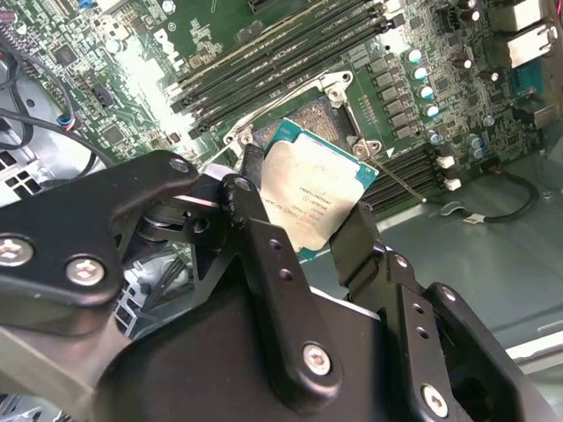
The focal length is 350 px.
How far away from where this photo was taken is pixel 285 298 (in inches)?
2.81

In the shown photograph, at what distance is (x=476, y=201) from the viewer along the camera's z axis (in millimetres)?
261

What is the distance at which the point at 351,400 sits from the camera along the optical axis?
0.217 ft

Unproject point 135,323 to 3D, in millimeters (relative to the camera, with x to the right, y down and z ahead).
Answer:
(-133, 105, 318)

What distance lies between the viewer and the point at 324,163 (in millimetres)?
138

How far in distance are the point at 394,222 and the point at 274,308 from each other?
0.804ft

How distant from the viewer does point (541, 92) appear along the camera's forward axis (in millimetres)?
236

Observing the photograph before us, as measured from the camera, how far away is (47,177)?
0.284m

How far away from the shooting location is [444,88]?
247 mm

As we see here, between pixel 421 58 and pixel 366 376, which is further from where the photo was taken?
pixel 421 58

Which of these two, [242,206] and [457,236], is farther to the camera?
[457,236]

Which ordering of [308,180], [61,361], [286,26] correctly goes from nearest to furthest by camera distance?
[61,361] < [308,180] < [286,26]

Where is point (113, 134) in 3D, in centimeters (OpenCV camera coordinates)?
(-12.5, -5.6, 26.0)

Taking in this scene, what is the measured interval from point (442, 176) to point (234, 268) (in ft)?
0.740

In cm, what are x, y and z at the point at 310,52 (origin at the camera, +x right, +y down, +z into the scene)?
(2.0, -10.6, 23.3)

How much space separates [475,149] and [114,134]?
0.273m

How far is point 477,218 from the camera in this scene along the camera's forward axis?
245mm

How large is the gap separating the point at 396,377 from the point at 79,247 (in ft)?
0.223

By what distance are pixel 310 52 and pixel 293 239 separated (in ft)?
0.474

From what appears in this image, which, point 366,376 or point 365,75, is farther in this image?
point 365,75

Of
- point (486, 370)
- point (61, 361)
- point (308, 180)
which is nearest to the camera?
point (61, 361)

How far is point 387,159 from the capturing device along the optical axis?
0.890 ft

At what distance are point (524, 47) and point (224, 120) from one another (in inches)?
7.76
